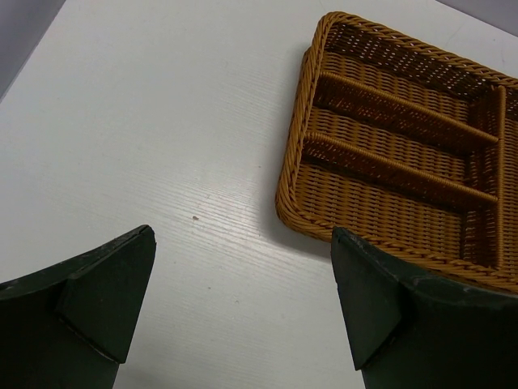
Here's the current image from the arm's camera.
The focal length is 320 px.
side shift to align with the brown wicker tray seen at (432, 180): right by 21.6 cm
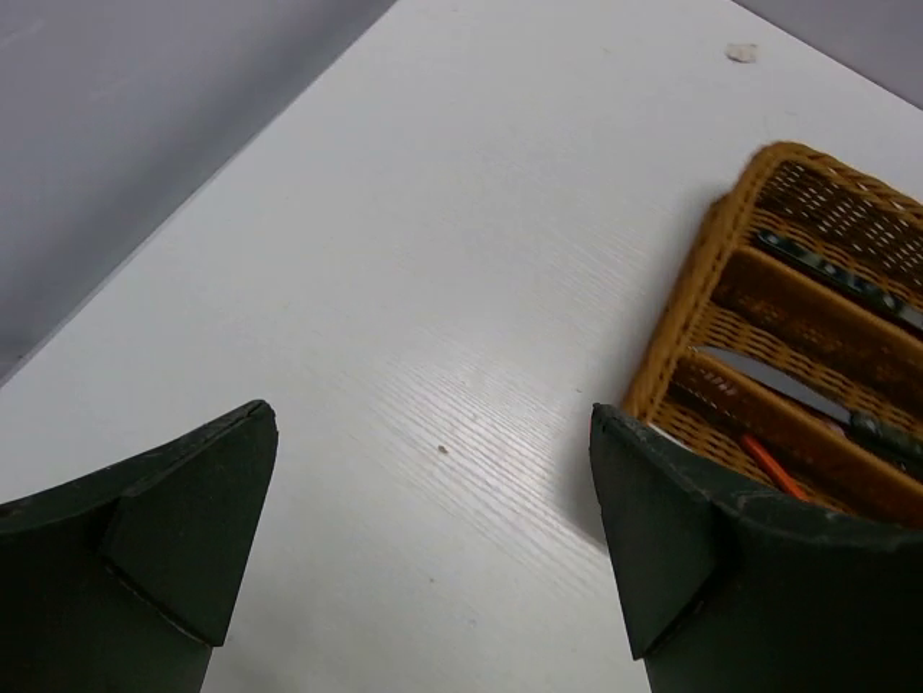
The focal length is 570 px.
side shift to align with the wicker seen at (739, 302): right by 20.6 cm
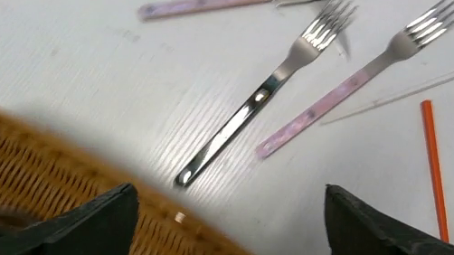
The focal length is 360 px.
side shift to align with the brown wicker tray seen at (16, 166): left by 18.4 cm
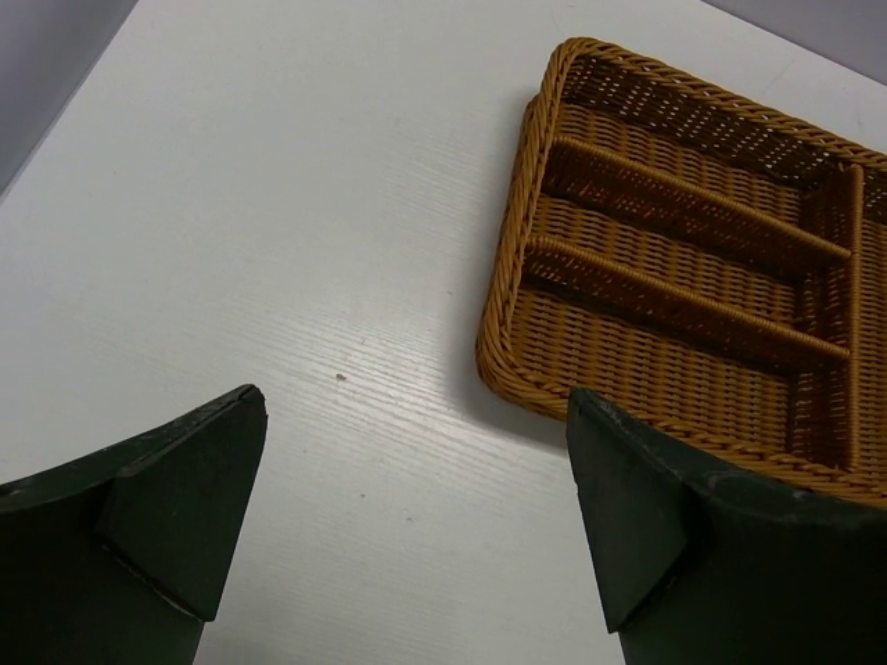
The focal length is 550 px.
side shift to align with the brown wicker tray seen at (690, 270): right by 21.5 cm
